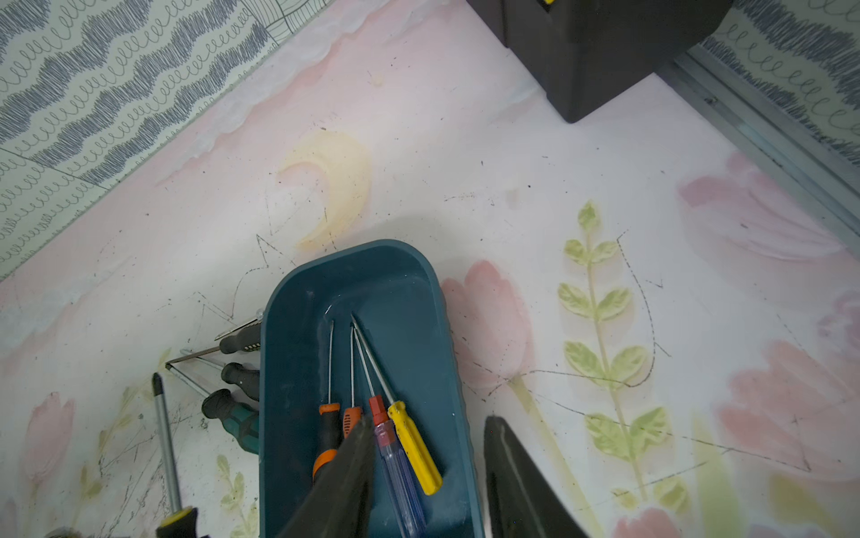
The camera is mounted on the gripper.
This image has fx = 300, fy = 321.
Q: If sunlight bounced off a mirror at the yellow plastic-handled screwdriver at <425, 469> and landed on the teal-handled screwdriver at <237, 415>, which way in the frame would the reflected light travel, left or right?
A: left
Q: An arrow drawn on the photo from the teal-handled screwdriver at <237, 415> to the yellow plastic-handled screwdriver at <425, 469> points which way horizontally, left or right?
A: right
